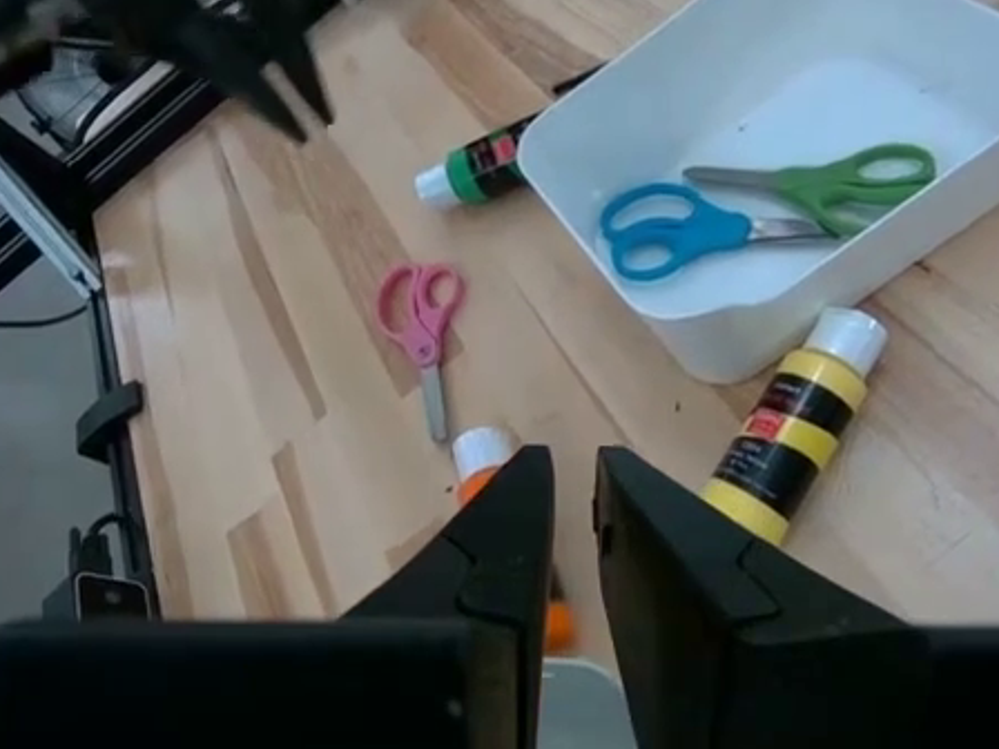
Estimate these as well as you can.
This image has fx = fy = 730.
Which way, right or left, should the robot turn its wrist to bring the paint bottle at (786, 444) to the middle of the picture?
right
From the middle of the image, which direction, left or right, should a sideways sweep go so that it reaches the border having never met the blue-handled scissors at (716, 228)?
left
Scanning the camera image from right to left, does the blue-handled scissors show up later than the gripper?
no
